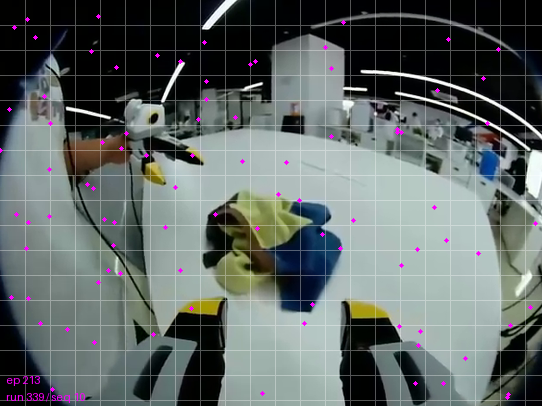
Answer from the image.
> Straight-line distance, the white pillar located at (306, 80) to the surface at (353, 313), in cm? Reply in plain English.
The distance is about 327.0 cm.
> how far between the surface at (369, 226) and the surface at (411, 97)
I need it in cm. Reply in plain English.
About 682.1 cm, straight-line.
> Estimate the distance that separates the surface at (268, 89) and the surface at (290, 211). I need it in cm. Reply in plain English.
approx 382.6 cm
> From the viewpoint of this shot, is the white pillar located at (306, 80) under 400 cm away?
Yes.
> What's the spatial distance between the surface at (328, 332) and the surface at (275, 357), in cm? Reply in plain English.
I get 6.1 cm.
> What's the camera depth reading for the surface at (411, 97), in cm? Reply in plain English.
It's about 400.7 cm away.
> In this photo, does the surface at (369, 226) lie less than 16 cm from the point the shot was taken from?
No.
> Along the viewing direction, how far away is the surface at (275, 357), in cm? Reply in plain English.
Roughly 13.1 cm from the viewpoint.
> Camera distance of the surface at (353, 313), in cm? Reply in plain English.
The surface at (353, 313) sits about 7.8 cm away.
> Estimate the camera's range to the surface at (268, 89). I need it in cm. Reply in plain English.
I'd say 329.6 cm.
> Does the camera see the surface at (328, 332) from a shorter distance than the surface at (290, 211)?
Yes.
